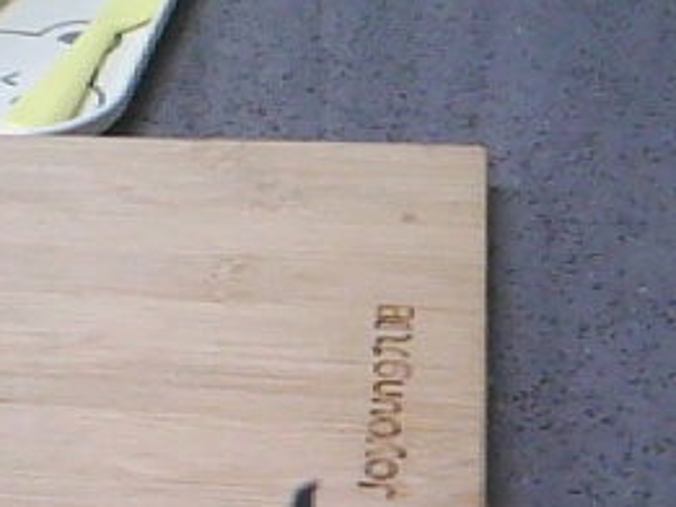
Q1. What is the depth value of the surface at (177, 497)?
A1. 285 mm.

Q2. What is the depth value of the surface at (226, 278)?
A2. 352 mm.

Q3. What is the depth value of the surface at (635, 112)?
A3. 457 mm.

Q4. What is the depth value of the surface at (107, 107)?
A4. 436 mm.

